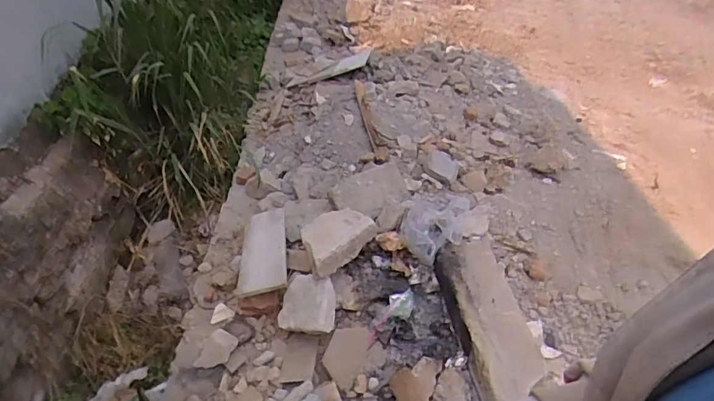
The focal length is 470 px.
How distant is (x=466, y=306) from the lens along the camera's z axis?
162.0cm

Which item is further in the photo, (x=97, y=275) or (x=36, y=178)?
(x=97, y=275)

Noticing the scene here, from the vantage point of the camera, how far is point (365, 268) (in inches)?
70.96

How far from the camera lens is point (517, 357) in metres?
1.580

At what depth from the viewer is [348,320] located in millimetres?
1691

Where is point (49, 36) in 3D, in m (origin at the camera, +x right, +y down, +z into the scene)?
(-1.424, -0.762, 2.181)

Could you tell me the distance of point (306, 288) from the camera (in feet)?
5.340

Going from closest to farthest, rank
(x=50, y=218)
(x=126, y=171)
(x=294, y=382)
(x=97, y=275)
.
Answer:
(x=294, y=382)
(x=50, y=218)
(x=97, y=275)
(x=126, y=171)

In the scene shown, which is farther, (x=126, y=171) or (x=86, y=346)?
(x=126, y=171)

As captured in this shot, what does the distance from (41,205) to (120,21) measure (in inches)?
43.88

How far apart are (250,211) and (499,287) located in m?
1.195

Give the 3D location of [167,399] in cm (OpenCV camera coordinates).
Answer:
(-62.8, 66.0, 156.0)

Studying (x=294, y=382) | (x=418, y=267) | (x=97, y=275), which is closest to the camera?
(x=294, y=382)

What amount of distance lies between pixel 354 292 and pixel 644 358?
1444mm

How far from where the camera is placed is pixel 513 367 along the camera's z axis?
154.5 cm

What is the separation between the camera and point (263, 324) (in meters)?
1.750

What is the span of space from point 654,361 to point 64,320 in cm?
231.4

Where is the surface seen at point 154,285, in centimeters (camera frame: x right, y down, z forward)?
(-107.9, 45.6, 251.2)

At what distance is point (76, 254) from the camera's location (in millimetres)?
2168

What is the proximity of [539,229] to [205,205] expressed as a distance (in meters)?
1.883

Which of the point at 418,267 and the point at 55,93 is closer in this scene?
the point at 418,267

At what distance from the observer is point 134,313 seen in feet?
7.480

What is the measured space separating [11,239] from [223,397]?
1046 millimetres
